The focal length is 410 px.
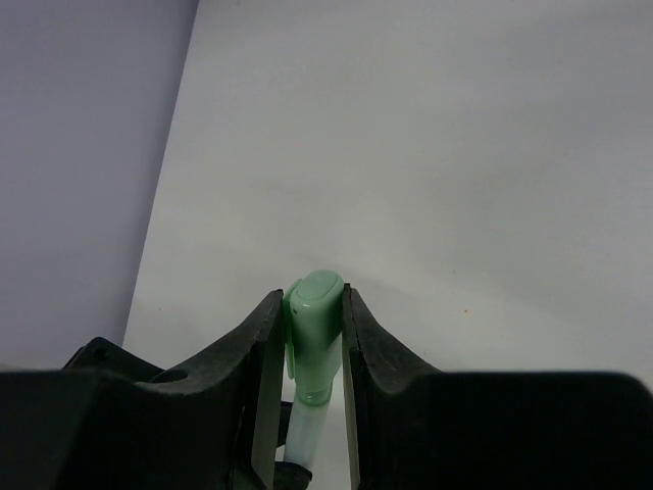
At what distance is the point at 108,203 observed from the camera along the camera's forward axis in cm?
61.0

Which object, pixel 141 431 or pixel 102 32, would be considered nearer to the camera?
pixel 141 431

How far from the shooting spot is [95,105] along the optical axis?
0.571 m

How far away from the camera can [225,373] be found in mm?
76

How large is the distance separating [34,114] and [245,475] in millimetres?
622

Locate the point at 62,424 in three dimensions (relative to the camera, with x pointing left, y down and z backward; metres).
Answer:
(0.021, 0.014, -0.031)

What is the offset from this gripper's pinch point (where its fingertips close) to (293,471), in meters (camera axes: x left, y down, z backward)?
(0.010, 0.076, -0.021)

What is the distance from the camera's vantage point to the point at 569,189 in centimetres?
22.9

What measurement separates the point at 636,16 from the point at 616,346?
0.178 m

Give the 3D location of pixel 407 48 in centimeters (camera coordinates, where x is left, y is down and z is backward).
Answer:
(-6.4, -16.1, -32.5)

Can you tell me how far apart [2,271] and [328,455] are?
50.6 cm

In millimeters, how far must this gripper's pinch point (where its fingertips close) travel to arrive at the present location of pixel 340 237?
202

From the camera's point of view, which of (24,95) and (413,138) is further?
(24,95)

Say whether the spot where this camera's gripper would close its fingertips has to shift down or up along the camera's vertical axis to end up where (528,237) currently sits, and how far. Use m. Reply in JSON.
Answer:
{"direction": "up", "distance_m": 0.026}

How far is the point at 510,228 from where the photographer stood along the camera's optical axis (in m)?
0.249

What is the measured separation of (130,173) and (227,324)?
329mm

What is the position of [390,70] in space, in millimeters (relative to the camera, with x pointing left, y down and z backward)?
(-51, -147, -334)

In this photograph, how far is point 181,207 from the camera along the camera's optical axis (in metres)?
0.566

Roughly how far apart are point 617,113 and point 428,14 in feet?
0.551

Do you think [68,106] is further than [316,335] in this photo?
Yes

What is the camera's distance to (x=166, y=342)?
54.0 cm

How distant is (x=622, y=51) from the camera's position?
219mm

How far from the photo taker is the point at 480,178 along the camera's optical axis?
267 mm

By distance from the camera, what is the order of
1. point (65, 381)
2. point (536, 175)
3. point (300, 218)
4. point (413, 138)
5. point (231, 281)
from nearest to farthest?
1. point (65, 381)
2. point (536, 175)
3. point (413, 138)
4. point (300, 218)
5. point (231, 281)

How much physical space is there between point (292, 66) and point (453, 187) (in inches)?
9.76

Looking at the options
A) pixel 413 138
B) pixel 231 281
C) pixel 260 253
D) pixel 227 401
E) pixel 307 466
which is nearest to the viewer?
pixel 227 401

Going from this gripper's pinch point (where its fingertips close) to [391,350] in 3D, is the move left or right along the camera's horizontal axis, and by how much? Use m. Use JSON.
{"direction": "right", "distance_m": 0.019}
